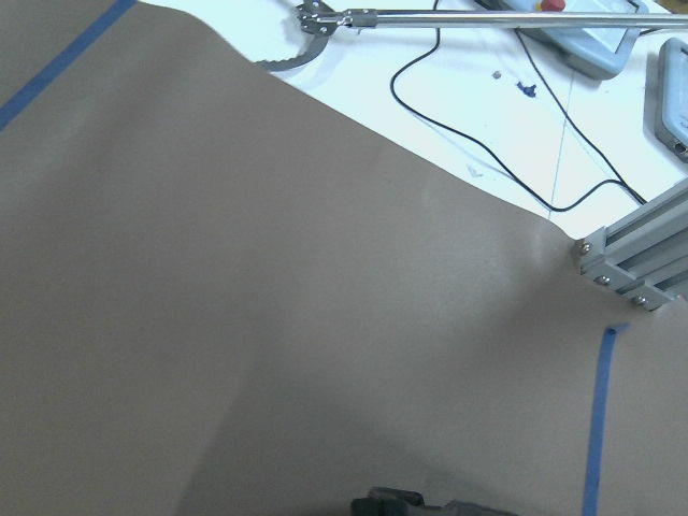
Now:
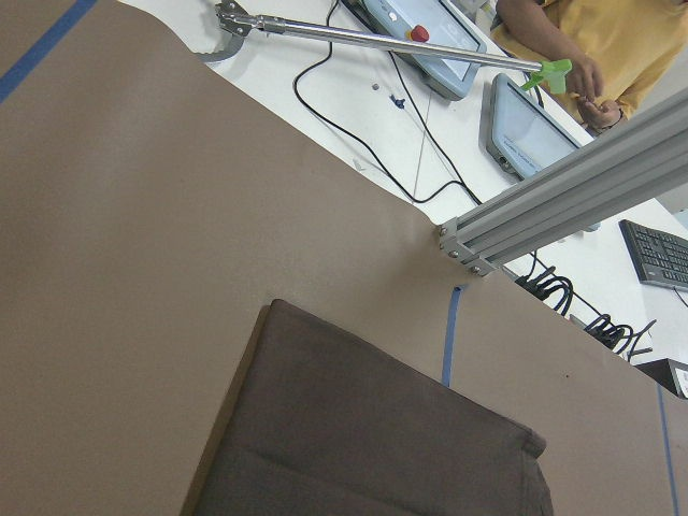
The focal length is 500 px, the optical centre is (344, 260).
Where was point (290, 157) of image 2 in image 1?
[361, 167]
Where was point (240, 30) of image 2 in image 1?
[323, 30]
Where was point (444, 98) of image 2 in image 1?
[591, 78]
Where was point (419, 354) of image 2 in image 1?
[551, 430]
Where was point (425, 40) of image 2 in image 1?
[559, 9]
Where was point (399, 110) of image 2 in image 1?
[529, 99]
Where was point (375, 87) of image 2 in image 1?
[496, 75]
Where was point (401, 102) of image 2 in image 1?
[531, 89]
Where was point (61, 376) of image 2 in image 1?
[28, 470]
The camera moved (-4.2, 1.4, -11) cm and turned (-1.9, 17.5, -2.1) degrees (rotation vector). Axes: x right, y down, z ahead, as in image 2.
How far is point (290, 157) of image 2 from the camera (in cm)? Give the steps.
Same point in image 1: (361, 167)
Lens distortion: small
With the camera's turn undone = (361, 167) rotated by (1.9, -17.5, 2.1) degrees = (208, 144)
Parallax in x = 208 − 290 = -82 px
Pixels from centre = 208 − 344 = -136 px
Depth = (focal length × move right − pixels from centre × move ahead) / parallax = (500 × (-4.2) − (-136) × (-11)) / (-82) = (-2100 − 1496) / (-82) = -3596 / (-82) = 43.9 cm
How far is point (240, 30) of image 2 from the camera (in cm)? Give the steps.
Same point in image 1: (323, 30)
Lens distortion: small
With the camera's turn undone = (323, 30) rotated by (1.9, -17.5, 2.1) degrees = (171, -9)
Parallax in x = 171 − 240 = -69 px
Pixels from centre = 171 − 344 = -173 px
Depth = (focal length × move right − pixels from centre × move ahead) / parallax = (500 × (-4.2) − (-173) × (-11)) / (-69) = (-2100 − 1903) / (-69) = -4003 / (-69) = 58.0 cm
